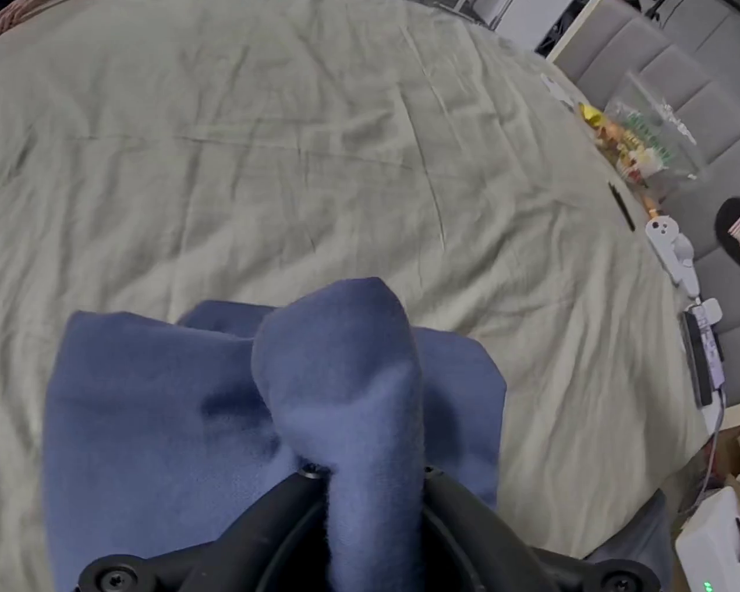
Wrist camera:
Checking: how far is the olive sheet seen at 235,131 from pixel 408,83? No need to be exact. Tell me briefly.
roughly 26 cm
Estimate the real-world distance between pixel 409,127 and pixel 470,515. No need to be exact. Tell me briefly.
Estimated: 36 cm.
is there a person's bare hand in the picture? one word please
no
quick check: pixel 352,20 or the olive sheet seen at 235,131 closer to cam? Tell me briefly.
The nearer one is the olive sheet seen at 235,131.
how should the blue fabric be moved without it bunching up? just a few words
grip an edge and lift gently
For this image, is pixel 470,515 less than 9.7 cm away from the camera? (Y/N)
Y
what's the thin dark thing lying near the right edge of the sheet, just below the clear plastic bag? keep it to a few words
a slim black pen-like stick
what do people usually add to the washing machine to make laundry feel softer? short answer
fabric softener
